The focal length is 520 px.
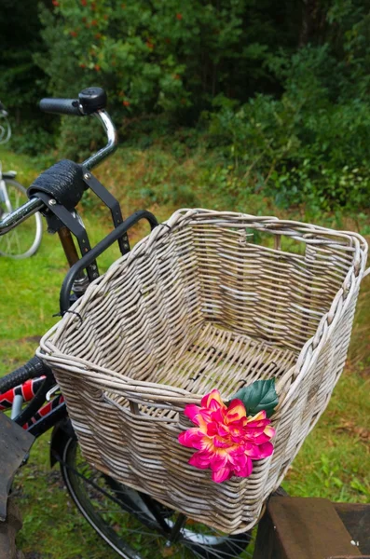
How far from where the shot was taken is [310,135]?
14.6ft

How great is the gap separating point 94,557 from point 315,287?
1.28m

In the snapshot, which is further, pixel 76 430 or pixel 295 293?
pixel 295 293

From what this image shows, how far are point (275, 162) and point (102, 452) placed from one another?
141 inches

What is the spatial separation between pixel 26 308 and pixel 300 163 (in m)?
2.50

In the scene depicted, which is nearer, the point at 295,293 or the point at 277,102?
the point at 295,293

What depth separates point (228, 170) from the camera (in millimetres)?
4641

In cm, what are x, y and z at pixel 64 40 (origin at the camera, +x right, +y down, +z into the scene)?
(-129, -256, 560)

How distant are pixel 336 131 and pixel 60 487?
133 inches

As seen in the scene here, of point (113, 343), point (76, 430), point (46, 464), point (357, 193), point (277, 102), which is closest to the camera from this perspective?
point (76, 430)

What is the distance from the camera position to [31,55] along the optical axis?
738cm

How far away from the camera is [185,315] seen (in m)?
1.84

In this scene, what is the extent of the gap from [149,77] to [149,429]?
180 inches

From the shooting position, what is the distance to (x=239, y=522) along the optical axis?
104cm

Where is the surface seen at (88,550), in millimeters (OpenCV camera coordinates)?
(-363, 1015, 1958)

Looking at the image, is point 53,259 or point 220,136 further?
point 220,136

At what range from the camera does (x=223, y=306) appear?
1875mm

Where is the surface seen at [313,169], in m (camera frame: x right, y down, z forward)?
(1.04, -0.90, 4.23)

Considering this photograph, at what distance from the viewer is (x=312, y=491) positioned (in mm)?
2148

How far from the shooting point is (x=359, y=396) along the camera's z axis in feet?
8.46

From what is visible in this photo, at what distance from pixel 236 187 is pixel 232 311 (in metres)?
2.72

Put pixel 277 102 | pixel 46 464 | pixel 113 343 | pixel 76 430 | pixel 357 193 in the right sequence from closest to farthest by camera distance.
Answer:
1. pixel 76 430
2. pixel 113 343
3. pixel 46 464
4. pixel 357 193
5. pixel 277 102

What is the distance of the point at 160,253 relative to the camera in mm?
1645
